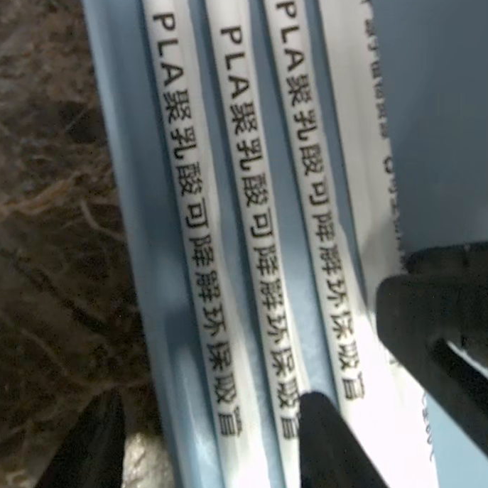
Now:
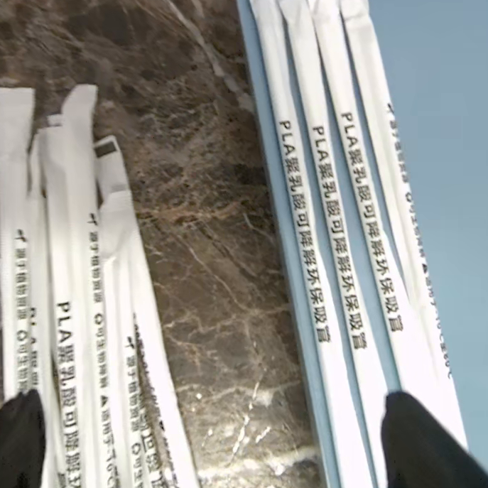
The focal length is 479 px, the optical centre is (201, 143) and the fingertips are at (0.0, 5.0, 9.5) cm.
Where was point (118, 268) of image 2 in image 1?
out of view
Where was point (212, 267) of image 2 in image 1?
[15, 313]
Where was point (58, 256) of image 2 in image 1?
out of view
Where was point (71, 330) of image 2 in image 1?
out of view
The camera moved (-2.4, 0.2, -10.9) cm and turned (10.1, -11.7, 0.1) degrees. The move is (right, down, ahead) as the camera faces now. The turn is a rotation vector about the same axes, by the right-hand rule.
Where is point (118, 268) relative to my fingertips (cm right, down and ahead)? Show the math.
Same point in image 1: out of view, so can't triangulate
Depth by eye ~ 19.5 cm
Right of the camera ~ -3.3 cm
Down from the camera ~ 4.8 cm
From the fingertips = (right, down, depth) - fingertips = (-3.3, 4.8, 19.5) - (0.0, 5.0, 9.5) = (-3.3, -0.2, 10.0) cm
Between the fingers? no
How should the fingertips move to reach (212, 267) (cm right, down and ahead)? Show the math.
Same point in image 1: (15, 313)
Lens distortion: small
With the camera's turn undone = (15, 313) rotated by (-10.1, 11.7, -0.1) degrees = (111, 402)
Parallax in y = 402 - 267 = 135 px
Pixels from centre = 402 - 143 = 259 px
Depth = (focal length * move down - pixels from centre * move ahead) / parallax = (479 * 0.2 - 259 * (-10.9)) / 135 = (95.8 - (-2823.1)) / 135 = 2918.9 / 135 = 21.6 cm
Right of the camera ~ 0.5 cm
Down from the camera ~ 5.3 cm
From the fingertips = (right, down, depth) - fingertips = (0.5, 5.3, 21.6) - (0.0, 5.0, 9.5) = (0.5, 0.3, 12.1) cm
Between the fingers? no
